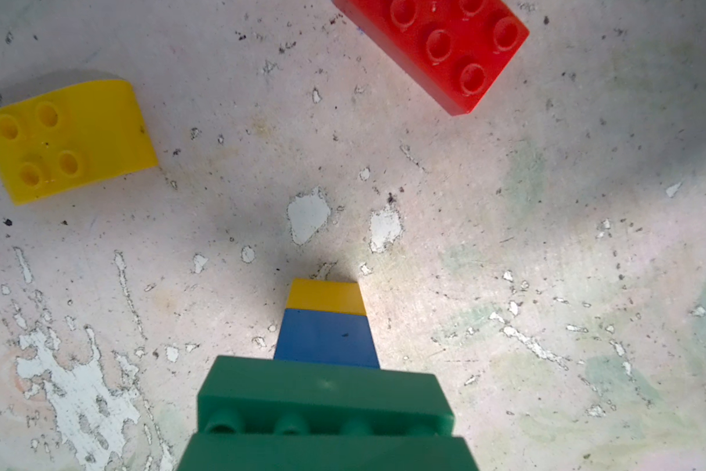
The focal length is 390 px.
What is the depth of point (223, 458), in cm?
7.1
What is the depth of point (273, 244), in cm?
17.8
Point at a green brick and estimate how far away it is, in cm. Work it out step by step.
Location: (260, 395)
Edge pixels: (199, 393), (447, 404)
Span in pixels = sqrt((447 - 199)**2 + (404 - 393)**2) = 248 px
Real span ~ 5.2 cm
Distance from the camera = focal length * real span / span in pixels = 390 * 5.2 / 248 = 8.2 cm
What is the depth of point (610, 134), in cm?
16.4
